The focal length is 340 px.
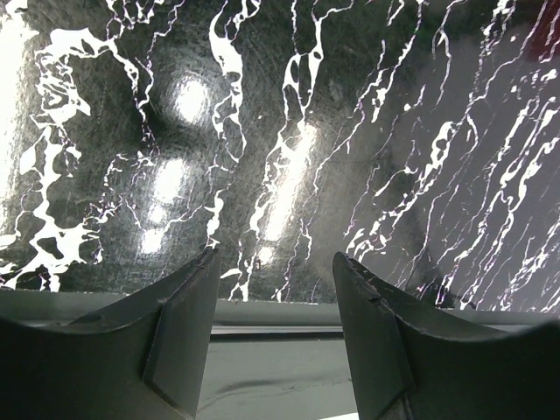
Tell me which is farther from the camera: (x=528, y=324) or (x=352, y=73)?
(x=528, y=324)

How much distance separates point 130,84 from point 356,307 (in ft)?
0.560

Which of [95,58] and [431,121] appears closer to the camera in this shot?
[95,58]

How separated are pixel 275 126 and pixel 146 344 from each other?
19.2 centimetres

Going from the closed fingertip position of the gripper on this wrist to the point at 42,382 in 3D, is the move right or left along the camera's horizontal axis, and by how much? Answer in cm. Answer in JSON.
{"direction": "left", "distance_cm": 3.0}

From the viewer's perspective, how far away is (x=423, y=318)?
0.077m

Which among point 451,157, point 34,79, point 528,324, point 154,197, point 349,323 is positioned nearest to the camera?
point 349,323

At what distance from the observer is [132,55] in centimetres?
18.6

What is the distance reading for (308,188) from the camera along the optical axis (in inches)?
10.74

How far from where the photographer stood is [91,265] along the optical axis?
22.2 centimetres

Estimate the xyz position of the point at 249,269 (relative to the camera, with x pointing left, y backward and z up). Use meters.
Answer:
(0.026, -0.280, -0.046)

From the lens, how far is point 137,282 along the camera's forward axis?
0.792 ft

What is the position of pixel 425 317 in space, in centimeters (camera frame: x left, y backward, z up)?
(-3.3, -7.7, -2.4)

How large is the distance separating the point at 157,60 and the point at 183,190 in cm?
8.0

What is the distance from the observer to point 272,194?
261 mm

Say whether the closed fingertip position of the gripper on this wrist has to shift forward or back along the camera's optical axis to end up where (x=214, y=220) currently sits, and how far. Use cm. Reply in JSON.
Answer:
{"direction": "forward", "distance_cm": 9.9}

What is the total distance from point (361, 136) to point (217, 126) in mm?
119

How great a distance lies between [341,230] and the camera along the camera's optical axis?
30.7cm

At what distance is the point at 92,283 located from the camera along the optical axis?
22.8cm

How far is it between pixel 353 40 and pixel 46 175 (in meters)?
0.214

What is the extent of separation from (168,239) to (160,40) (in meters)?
0.125

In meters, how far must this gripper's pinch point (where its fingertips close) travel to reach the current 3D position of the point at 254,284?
0.147

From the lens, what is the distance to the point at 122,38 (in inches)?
7.13

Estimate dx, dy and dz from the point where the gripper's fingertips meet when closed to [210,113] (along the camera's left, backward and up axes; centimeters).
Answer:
(4.3, -6.8, 8.3)

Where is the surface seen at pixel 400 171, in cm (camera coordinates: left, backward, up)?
(-10.8, -30.9, 3.8)

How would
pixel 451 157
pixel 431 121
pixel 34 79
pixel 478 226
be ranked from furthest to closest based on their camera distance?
1. pixel 478 226
2. pixel 451 157
3. pixel 431 121
4. pixel 34 79
